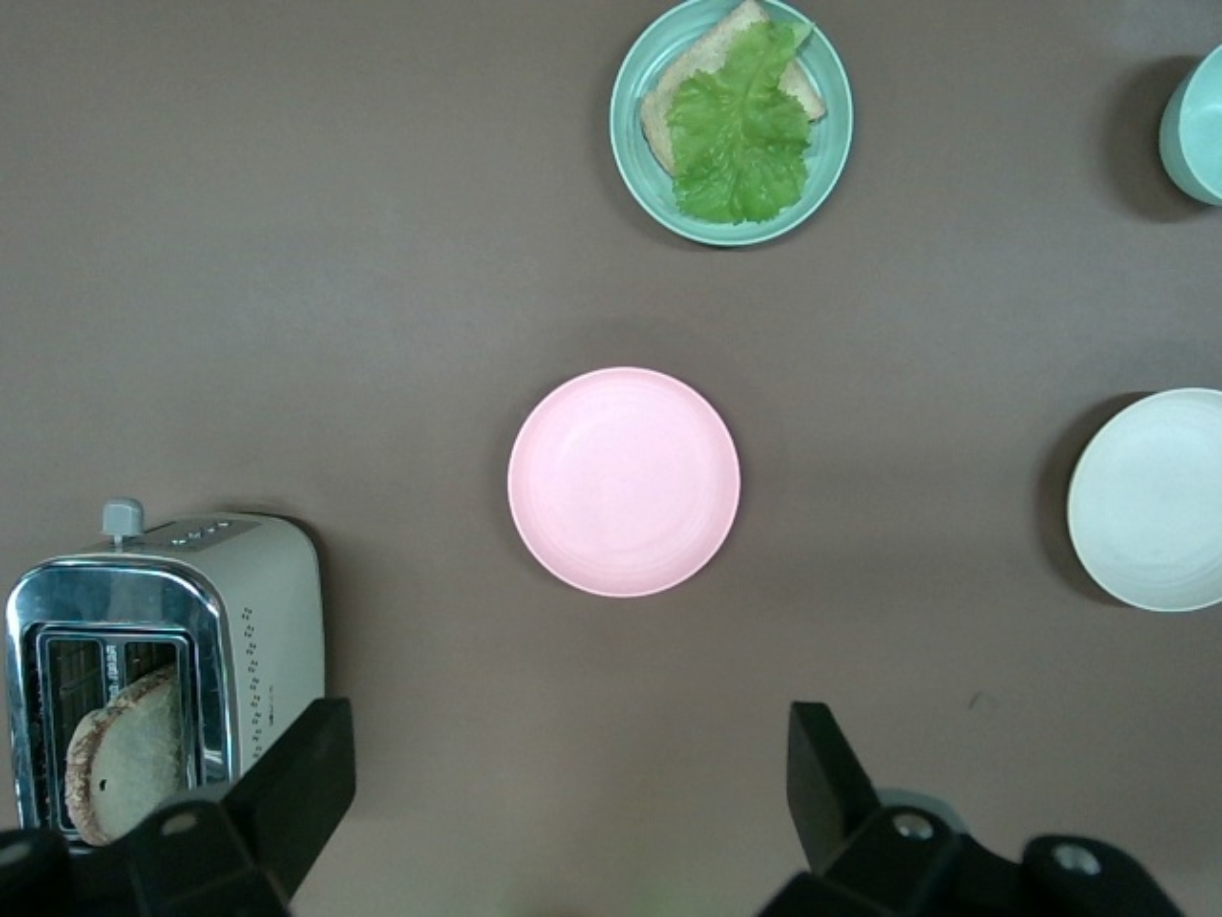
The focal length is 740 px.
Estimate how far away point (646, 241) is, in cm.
63.0
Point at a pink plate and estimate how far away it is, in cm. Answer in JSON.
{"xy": [625, 484], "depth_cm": 65.2}
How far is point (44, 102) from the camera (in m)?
0.612
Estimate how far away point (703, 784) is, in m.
0.693
